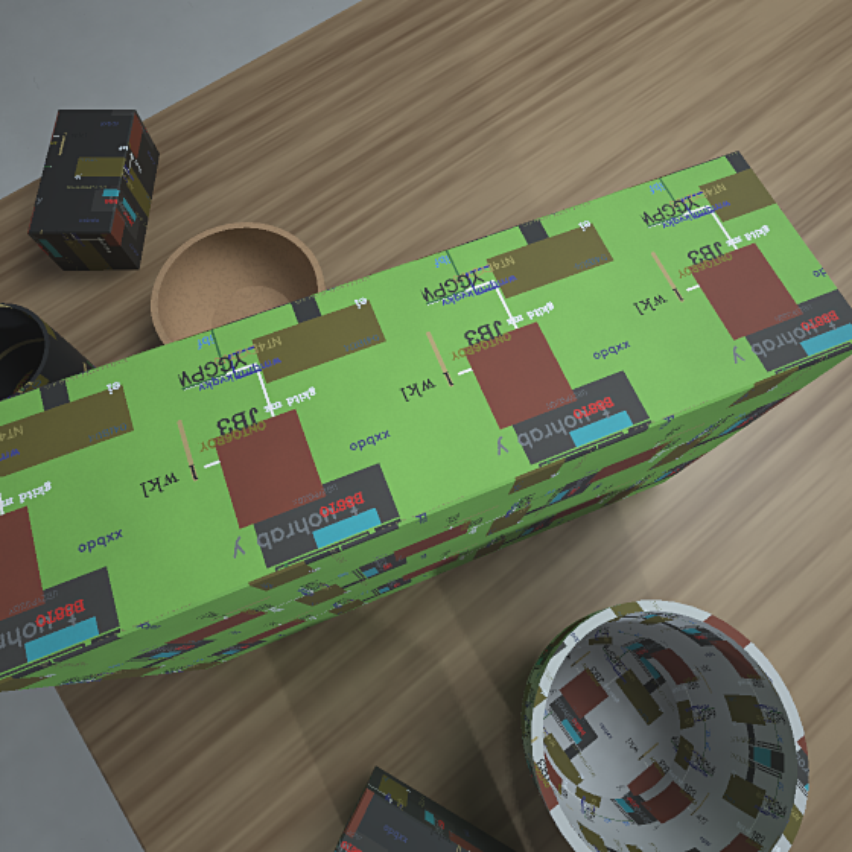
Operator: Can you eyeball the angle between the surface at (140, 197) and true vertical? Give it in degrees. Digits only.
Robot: 0
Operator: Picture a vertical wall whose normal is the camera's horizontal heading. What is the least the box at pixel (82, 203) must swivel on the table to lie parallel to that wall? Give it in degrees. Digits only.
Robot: 90
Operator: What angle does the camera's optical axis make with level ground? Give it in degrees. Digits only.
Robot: 70
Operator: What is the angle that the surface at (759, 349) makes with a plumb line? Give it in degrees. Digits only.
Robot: 90
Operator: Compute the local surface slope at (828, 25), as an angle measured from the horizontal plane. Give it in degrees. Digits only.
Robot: 0
